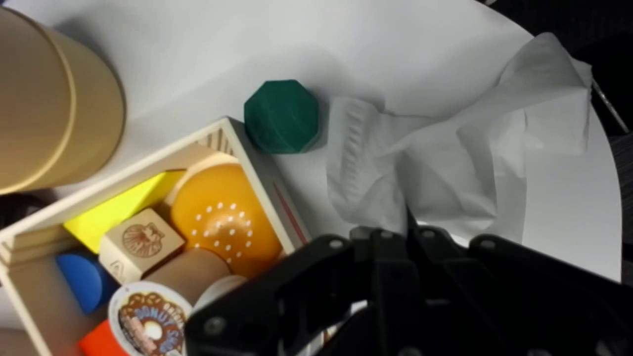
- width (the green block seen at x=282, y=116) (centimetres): 3.8
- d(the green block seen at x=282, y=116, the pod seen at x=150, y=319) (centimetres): 11.1
